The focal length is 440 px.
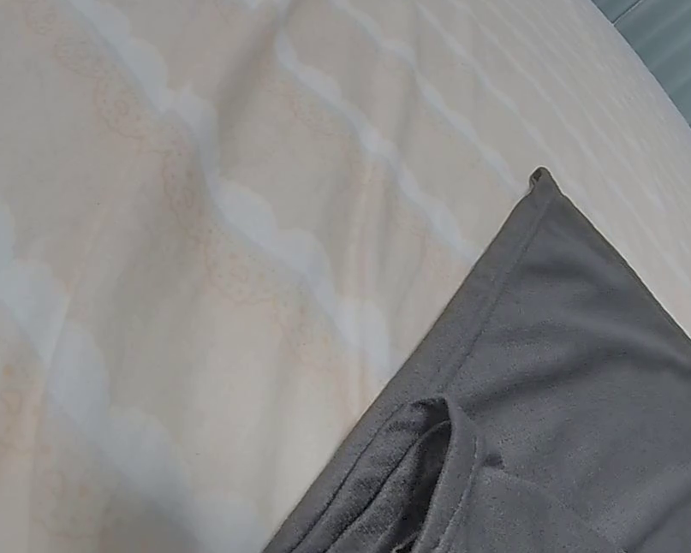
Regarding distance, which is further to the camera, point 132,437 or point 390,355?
point 390,355

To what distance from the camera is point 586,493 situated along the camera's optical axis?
14.6 cm

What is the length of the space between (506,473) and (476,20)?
38.4 cm

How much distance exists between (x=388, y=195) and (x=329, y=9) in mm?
137

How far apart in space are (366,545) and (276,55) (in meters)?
0.202

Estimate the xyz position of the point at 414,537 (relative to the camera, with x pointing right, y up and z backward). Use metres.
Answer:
(0.015, -0.070, -0.108)

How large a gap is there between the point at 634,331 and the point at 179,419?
0.239 meters

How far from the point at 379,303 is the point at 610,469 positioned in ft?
0.414

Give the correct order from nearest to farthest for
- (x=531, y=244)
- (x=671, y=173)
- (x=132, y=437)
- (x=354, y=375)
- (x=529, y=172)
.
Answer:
(x=132, y=437)
(x=354, y=375)
(x=531, y=244)
(x=529, y=172)
(x=671, y=173)

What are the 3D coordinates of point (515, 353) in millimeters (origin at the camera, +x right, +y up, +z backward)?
(67, -30, -170)

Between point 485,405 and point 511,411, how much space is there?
1.3cm

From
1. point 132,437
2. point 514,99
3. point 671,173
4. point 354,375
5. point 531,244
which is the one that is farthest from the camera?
point 671,173

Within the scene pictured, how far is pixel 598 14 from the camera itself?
970 millimetres

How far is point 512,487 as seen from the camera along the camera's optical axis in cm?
12.8

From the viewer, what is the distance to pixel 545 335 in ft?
0.607

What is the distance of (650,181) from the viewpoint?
423 millimetres

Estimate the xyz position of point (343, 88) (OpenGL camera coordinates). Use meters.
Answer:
(-0.004, 0.090, -0.220)

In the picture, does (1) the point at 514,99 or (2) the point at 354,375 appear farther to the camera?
(1) the point at 514,99

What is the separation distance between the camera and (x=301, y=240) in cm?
16.2

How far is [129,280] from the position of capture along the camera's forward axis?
0.125 m

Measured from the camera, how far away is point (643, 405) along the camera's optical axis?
196mm

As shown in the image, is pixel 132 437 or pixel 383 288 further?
pixel 383 288

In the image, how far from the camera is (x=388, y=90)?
23.7 cm
